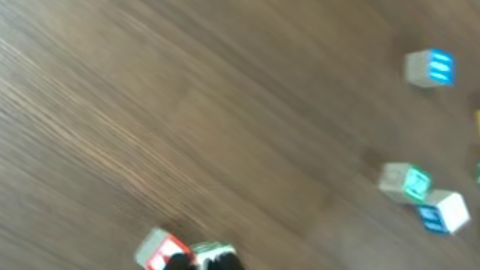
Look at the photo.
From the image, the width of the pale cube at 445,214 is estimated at 1.8in.
